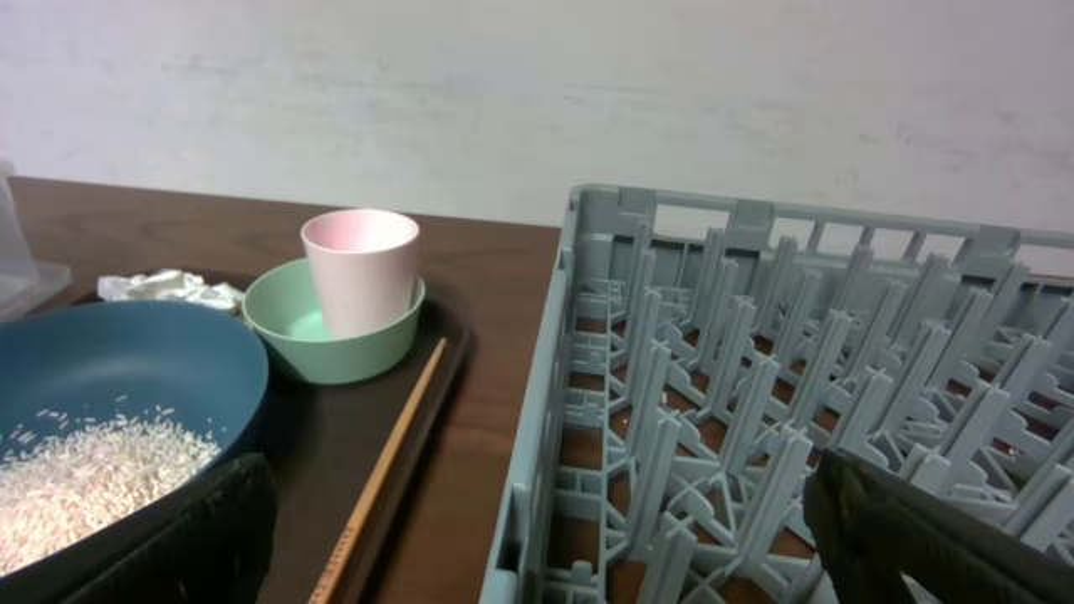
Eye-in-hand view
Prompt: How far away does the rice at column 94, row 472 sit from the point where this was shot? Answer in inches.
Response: 11.0 inches

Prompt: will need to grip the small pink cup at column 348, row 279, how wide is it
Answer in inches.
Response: 2.6 inches

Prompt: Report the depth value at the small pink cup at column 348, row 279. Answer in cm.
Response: 34.0 centimetres

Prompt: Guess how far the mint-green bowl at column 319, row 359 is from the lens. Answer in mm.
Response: 333 millimetres

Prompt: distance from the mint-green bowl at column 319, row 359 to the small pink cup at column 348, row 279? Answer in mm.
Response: 52 millimetres

